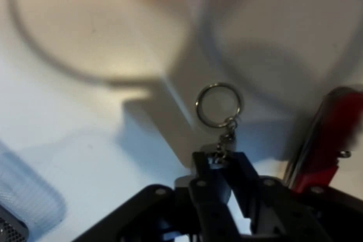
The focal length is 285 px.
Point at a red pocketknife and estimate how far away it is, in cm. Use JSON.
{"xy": [333, 135], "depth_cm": 16.0}
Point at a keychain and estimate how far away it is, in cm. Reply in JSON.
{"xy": [228, 131], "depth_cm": 16.7}
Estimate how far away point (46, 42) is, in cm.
14.5
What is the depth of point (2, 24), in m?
0.142
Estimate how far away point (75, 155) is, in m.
0.172
